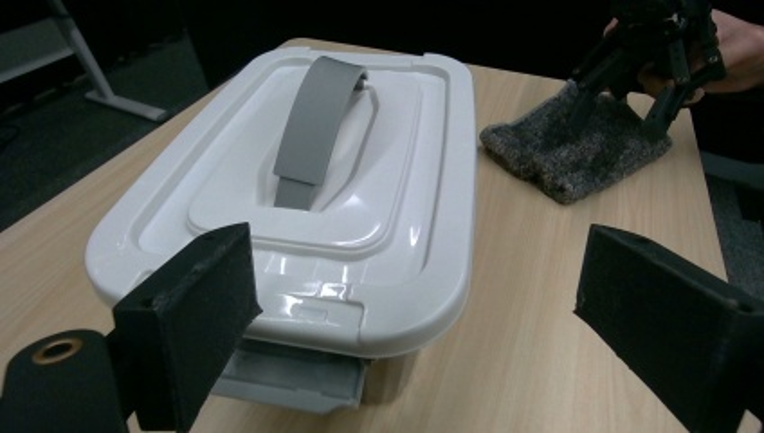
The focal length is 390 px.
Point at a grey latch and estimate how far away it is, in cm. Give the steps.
Position in the image: (336, 76)
Edge pixels: (286, 123), (333, 142)
Apparent size = sqrt((333 - 286)^2 + (142 - 123)^2) = 51 px
Actual size ≈ 2.4 cm
Depth = focal length * actual size / apparent size = 390 * 2.4 / 51 = 18.4 cm
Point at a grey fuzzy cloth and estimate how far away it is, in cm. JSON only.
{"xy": [572, 165], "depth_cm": 38.0}
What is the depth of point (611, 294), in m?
0.089
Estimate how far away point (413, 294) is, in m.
0.149
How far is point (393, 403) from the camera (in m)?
0.249
